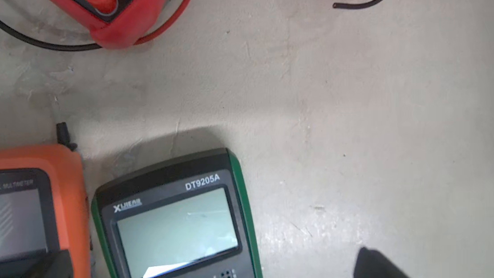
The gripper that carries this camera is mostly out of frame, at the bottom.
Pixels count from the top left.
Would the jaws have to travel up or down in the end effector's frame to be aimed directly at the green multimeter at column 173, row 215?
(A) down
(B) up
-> A
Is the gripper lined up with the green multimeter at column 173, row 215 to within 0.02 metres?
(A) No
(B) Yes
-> A
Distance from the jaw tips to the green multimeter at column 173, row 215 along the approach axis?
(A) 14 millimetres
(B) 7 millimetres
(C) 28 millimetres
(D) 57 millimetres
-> D
